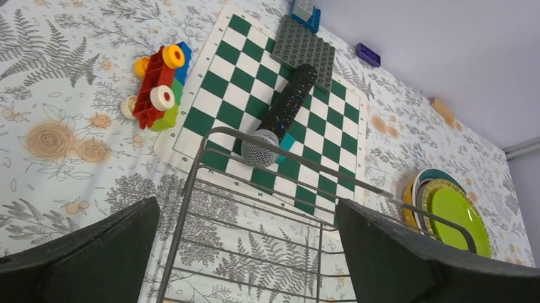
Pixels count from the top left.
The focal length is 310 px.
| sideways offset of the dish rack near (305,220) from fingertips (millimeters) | 82 to the right |
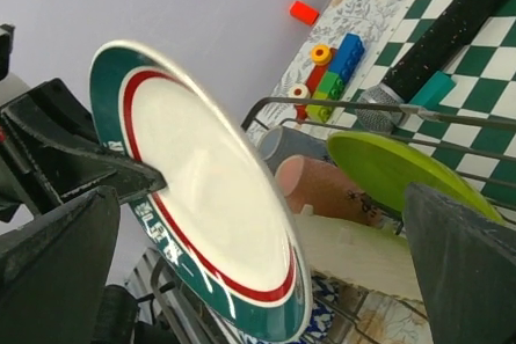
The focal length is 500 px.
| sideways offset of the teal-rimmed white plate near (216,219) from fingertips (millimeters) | 29 to the left |
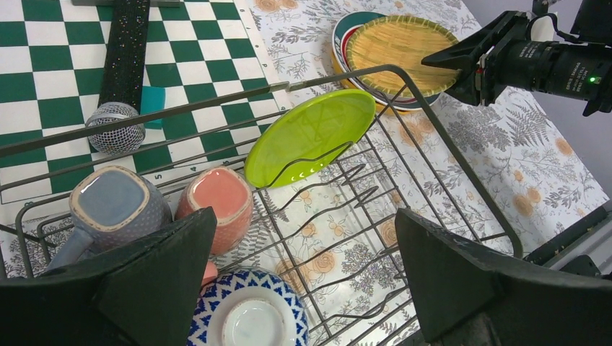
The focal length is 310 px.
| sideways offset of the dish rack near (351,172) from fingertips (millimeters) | 61 to the right |
